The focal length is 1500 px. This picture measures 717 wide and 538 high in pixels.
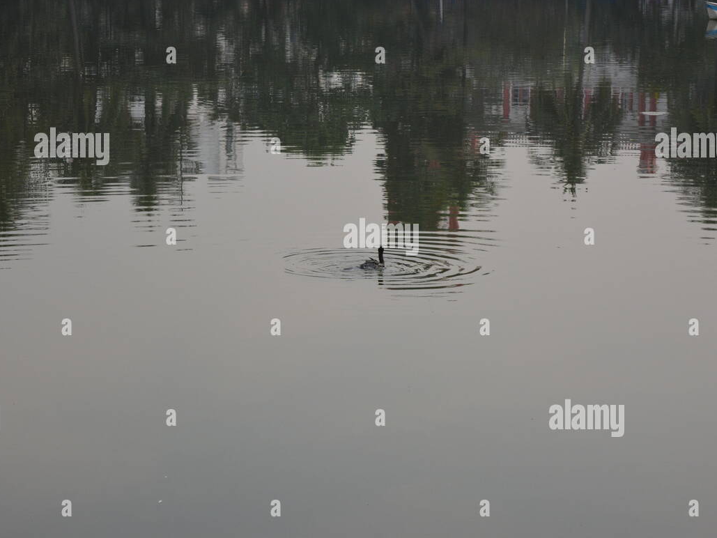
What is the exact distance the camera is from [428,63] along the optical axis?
7546 centimetres

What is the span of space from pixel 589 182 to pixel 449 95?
73.4 feet

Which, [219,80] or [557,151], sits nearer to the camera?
[557,151]

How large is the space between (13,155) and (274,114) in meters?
14.1

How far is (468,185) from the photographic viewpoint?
40149mm

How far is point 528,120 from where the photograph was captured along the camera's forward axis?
177ft

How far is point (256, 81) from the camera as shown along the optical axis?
66.5m

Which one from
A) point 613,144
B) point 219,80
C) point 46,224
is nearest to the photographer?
point 46,224

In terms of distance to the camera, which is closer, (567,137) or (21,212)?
(21,212)

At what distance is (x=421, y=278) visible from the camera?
28532mm

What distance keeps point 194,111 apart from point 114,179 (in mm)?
14266

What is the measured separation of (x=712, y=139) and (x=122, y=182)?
1962 centimetres

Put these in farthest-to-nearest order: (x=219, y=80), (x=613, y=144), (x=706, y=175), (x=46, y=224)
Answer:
(x=219, y=80) > (x=613, y=144) > (x=706, y=175) > (x=46, y=224)

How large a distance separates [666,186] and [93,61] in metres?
39.5

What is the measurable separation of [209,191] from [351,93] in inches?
970

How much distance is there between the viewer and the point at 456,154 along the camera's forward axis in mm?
46524

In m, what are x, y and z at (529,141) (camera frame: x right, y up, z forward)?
(5.54, 4.13, 48.74)

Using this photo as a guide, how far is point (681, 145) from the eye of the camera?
4710cm

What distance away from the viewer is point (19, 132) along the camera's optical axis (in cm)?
4955

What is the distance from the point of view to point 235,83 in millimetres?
65217

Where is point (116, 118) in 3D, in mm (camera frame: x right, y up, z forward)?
(-8655, 5385, 53795)

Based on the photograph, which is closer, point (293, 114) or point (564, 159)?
point (564, 159)

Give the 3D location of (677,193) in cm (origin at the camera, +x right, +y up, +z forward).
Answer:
(810, 192, 3804)
